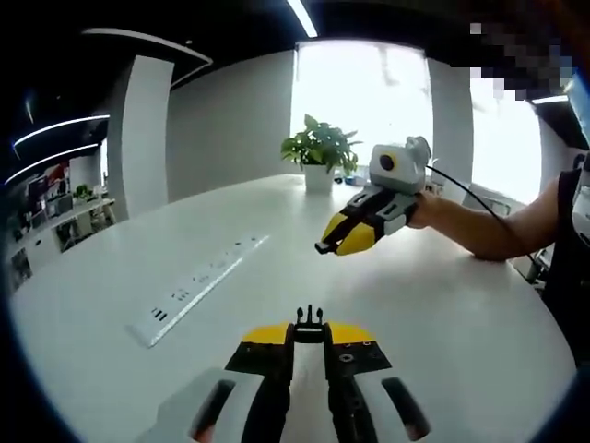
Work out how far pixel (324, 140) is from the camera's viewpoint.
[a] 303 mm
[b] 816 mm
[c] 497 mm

b

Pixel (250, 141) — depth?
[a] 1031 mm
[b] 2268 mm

b

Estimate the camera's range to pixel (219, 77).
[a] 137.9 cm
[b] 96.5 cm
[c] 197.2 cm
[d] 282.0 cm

c

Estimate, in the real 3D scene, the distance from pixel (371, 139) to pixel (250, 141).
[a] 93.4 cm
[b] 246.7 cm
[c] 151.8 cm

c

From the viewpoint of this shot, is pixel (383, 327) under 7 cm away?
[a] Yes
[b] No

b

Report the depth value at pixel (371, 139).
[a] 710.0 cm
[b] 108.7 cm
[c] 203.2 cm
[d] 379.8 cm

c

